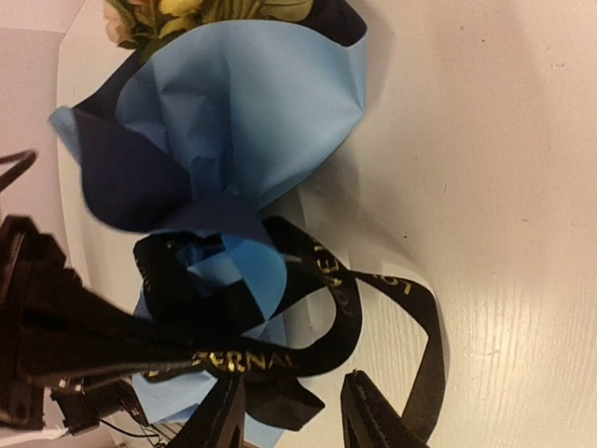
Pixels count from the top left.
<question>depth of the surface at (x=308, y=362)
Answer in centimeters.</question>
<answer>15.0cm</answer>
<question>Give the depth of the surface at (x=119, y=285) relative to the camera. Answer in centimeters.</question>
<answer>40.8cm</answer>
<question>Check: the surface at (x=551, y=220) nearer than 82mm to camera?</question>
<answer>no</answer>
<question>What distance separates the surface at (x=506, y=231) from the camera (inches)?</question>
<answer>5.2in</answer>
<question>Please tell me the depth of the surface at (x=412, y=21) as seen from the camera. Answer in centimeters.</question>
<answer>14.0cm</answer>
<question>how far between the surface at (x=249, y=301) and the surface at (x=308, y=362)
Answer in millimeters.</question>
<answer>43mm</answer>
